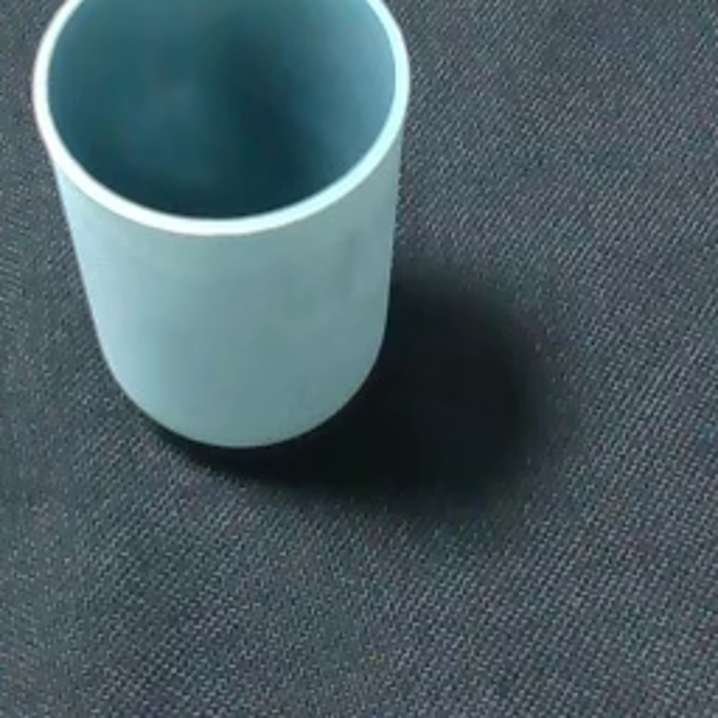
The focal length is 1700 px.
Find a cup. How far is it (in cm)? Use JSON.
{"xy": [222, 74], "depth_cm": 36.1}
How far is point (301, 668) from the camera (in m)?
0.36
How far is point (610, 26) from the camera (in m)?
0.45
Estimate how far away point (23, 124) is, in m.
0.44
